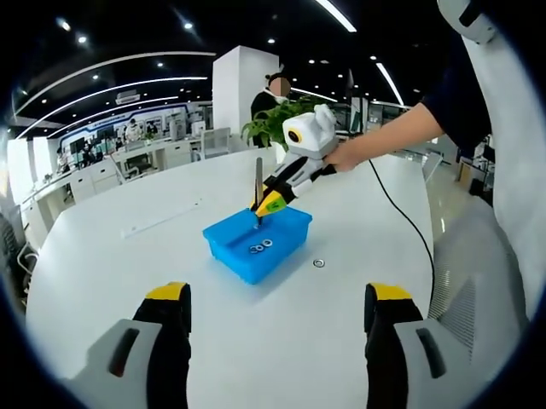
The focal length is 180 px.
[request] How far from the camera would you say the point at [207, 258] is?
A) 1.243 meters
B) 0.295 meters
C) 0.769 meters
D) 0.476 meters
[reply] B
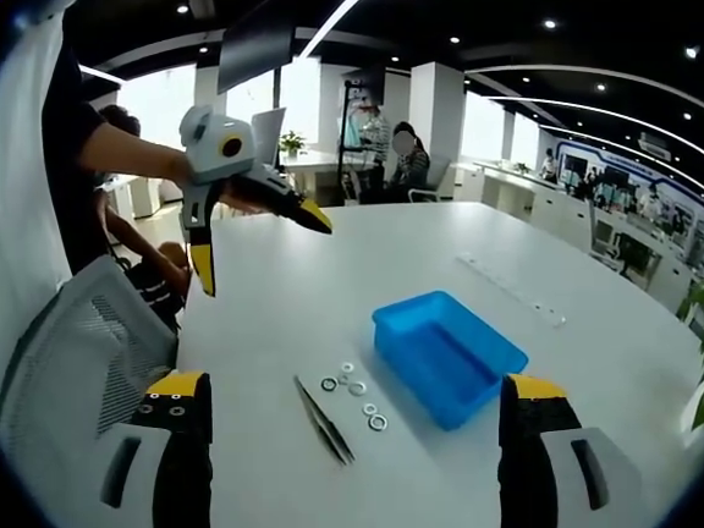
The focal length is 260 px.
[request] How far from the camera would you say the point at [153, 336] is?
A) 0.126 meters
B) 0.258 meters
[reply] B
